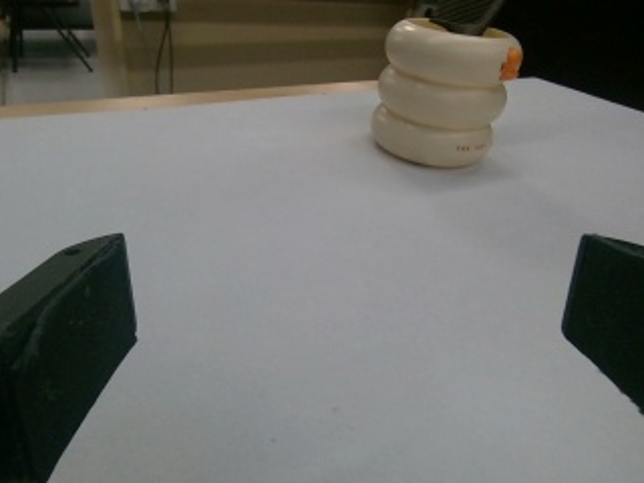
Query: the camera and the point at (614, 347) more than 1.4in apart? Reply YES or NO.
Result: YES
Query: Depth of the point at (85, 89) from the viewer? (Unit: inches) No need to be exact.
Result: 97in
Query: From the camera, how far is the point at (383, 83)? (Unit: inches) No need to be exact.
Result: 14in
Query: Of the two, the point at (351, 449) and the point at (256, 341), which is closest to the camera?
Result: the point at (351, 449)
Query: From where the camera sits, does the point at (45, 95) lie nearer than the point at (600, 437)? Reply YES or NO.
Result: NO
